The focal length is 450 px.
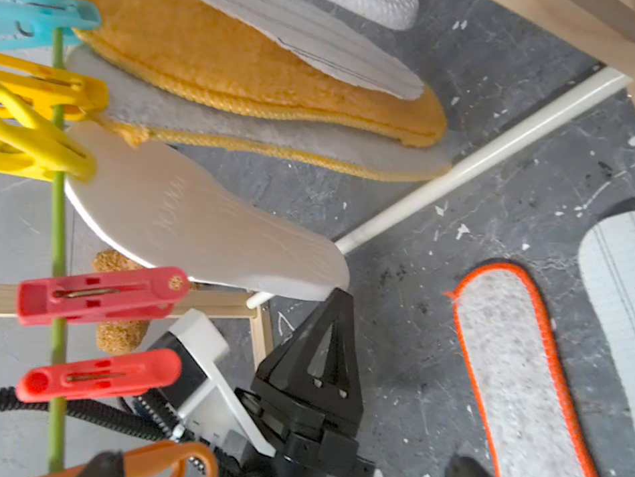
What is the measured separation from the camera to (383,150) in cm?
27.7

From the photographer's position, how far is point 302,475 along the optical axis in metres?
0.263

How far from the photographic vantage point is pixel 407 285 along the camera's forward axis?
1.216 ft

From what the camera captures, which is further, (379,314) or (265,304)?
(265,304)

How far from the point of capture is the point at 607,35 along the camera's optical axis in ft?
0.615

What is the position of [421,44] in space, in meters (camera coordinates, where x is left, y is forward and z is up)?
(-0.085, 0.371, 0.150)

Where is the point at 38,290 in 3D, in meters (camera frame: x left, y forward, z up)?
(0.095, 0.147, -0.016)

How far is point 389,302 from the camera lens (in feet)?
1.262

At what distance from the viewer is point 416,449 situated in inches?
13.92

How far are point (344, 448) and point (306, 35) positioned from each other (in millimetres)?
227

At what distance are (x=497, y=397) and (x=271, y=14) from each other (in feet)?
0.837

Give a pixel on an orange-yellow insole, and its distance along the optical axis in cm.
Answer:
[262, 66], 23.5 cm

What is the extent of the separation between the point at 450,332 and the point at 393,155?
134mm

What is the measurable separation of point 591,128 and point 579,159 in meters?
0.016

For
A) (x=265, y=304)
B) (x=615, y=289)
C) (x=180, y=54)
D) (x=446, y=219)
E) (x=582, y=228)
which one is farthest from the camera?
(x=265, y=304)

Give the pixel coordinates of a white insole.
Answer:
[198,226]

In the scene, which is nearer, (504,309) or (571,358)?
(571,358)

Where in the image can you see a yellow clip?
(4, 136)

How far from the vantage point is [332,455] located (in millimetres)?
269

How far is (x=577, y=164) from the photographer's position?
271mm
